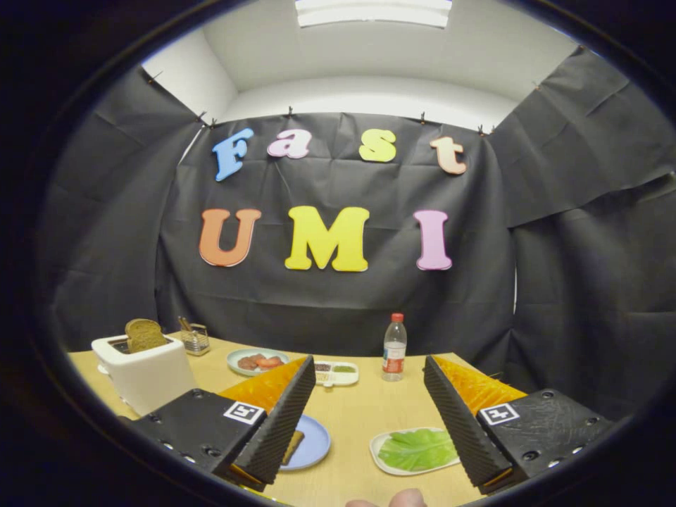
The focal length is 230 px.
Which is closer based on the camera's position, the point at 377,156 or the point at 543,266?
the point at 543,266

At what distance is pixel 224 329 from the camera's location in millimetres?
877

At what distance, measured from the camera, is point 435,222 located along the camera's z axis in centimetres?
96.2

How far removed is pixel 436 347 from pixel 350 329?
413 millimetres

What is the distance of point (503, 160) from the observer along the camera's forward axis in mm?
925

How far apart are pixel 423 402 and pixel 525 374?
73.5cm

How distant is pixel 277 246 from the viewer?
96.7 centimetres

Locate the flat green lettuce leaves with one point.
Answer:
[417, 448]

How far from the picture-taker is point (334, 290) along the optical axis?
3.022 ft

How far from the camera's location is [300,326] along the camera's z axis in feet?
2.907

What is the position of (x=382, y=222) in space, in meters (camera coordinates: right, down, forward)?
(0.195, -0.156, 0.982)

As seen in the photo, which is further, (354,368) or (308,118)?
(308,118)

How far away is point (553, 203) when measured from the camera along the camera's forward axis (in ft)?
1.945

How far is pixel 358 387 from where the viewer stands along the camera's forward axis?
473 mm

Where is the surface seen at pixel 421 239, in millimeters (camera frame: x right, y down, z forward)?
(366, -71, 952)

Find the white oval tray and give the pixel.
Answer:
(378, 443)

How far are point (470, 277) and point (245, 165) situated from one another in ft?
4.254

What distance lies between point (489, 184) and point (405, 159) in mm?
480

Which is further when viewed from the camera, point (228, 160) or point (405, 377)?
point (228, 160)
